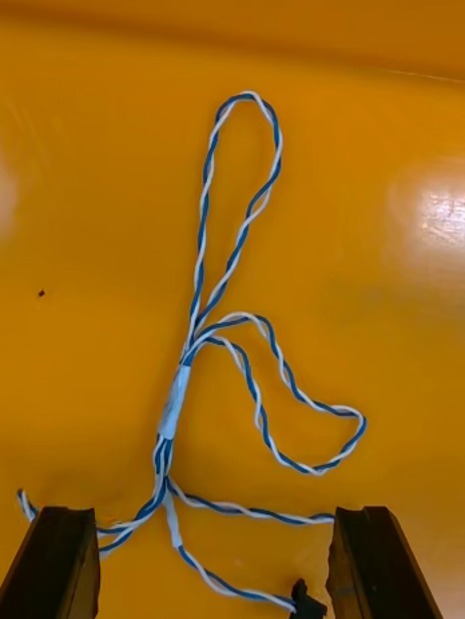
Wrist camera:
the surface at <55, 498> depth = 149 mm
measured depth of the surface at <46, 429> = 146 mm
the surface at <462, 158> z-depth = 148 mm
the surface at <219, 177> distance from viewpoint = 141 mm
